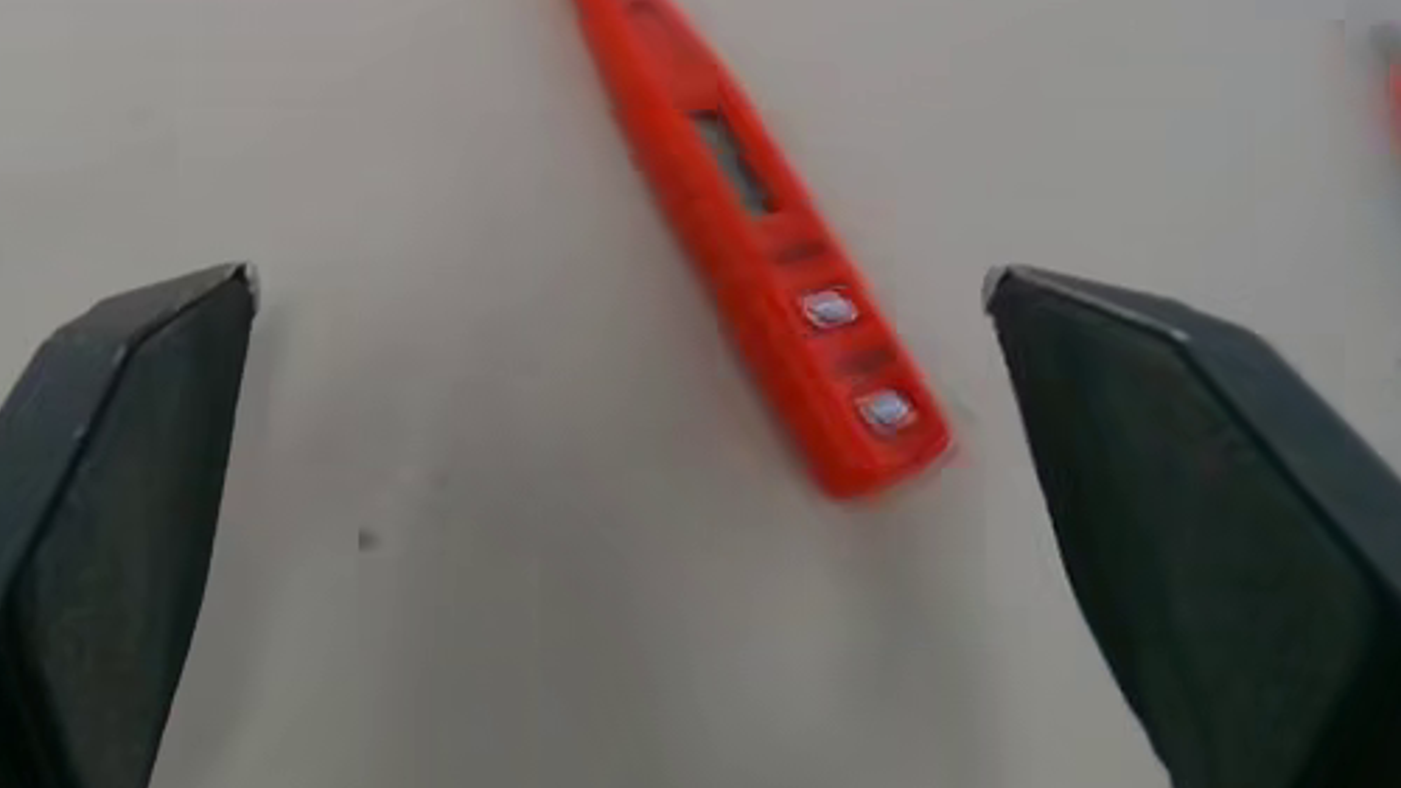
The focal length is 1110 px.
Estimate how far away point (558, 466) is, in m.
0.123
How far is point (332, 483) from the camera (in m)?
0.114
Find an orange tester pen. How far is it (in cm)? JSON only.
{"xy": [833, 371], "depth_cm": 13.2}
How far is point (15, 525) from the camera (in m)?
0.061
